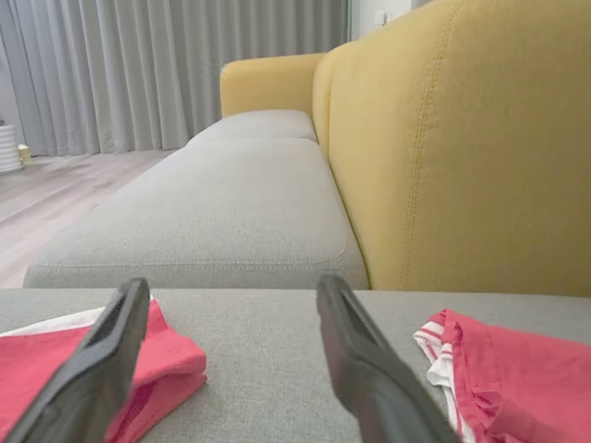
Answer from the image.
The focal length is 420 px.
Q1. Which of the two, the spot at (480, 144) or the spot at (63, 140), is further from the camera? Format: JSON
A1. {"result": "spot at (63, 140)"}

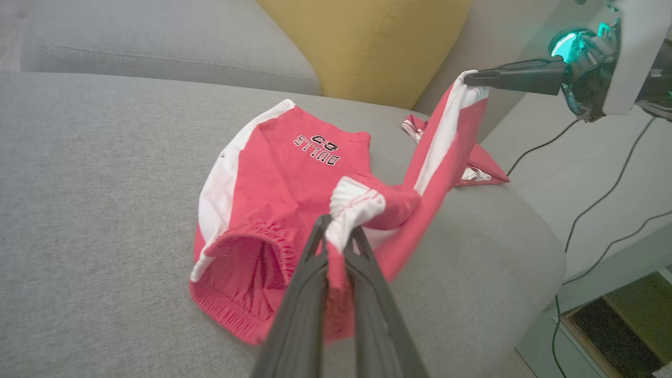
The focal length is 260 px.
Q2. Which of the two, the spot at (307, 105) or the spot at (99, 179), is further from the camera? Format: JSON
A2. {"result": "spot at (307, 105)"}

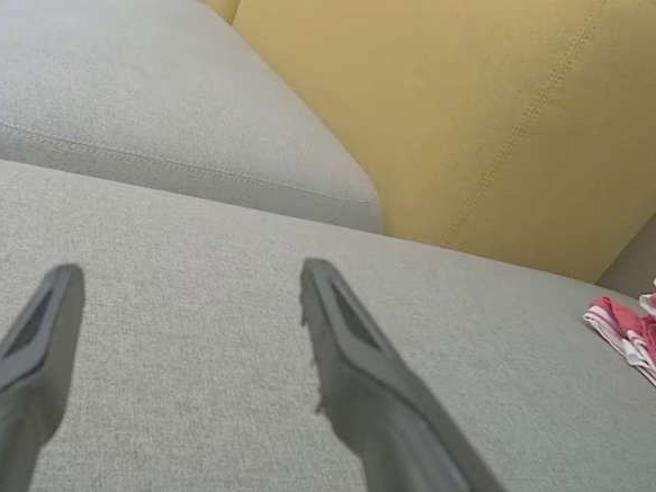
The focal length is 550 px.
Q3. Which of the two, the spot at (219, 405) or the spot at (365, 435), is further from the camera? Format: JSON
A3. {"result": "spot at (219, 405)"}

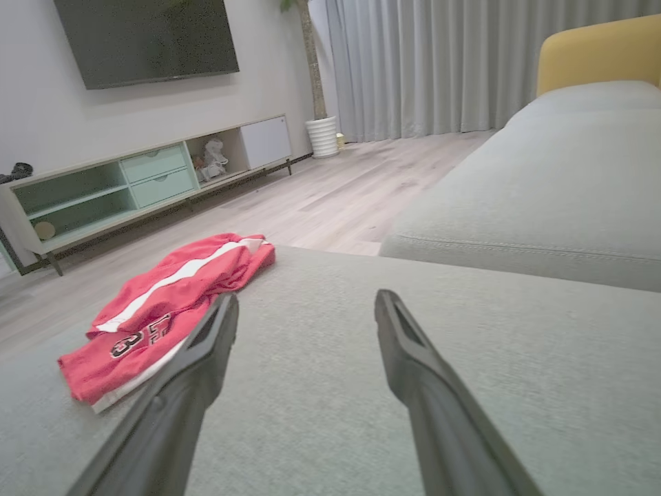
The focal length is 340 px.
Q4. Which of the two, the spot at (569, 190) or the spot at (555, 311), is further from the camera? Format: JSON
A4. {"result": "spot at (569, 190)"}

